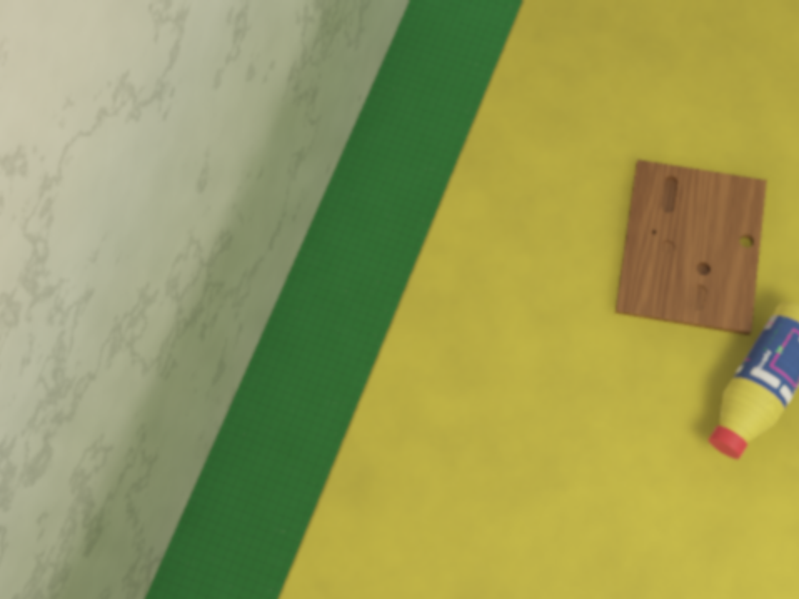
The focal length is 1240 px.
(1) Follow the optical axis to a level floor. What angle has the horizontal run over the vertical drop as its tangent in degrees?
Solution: 19
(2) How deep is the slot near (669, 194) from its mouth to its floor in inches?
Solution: 0.3
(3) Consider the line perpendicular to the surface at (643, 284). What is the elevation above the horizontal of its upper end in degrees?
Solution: 90
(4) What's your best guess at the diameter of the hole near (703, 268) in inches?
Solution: 0.5
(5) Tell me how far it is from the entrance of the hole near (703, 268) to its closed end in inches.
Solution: 0.3
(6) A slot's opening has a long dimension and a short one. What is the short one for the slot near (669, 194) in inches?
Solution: 0.5
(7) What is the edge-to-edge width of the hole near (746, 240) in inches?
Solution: 0.5
